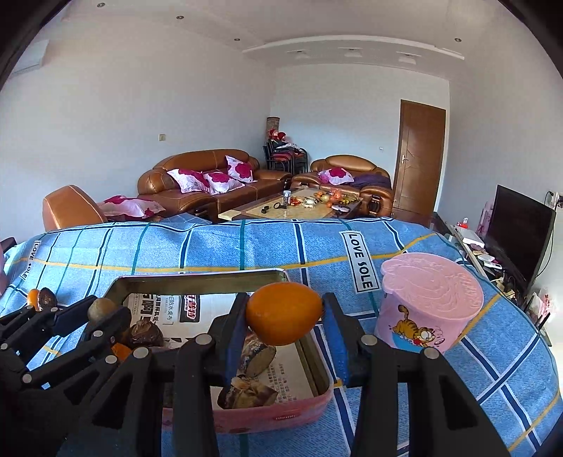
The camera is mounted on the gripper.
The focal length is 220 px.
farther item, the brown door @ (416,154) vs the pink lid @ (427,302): The brown door.
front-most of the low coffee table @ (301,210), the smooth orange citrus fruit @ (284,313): The smooth orange citrus fruit.
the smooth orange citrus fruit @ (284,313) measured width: 37 mm.
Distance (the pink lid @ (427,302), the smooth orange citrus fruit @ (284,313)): 112 mm.
